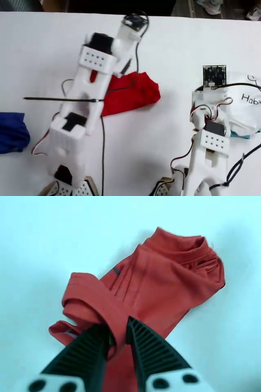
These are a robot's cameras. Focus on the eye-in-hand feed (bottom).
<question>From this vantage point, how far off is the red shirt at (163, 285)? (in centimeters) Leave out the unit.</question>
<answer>19.3</answer>
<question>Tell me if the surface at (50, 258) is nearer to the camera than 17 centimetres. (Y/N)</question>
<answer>N</answer>
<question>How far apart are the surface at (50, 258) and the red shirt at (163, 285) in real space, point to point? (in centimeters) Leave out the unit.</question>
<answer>15.3</answer>
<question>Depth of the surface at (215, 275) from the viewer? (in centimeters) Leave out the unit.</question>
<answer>20.4</answer>
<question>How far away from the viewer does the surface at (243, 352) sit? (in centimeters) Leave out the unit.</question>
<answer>23.9</answer>
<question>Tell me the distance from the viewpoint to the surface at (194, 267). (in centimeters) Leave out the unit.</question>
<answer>20.1</answer>
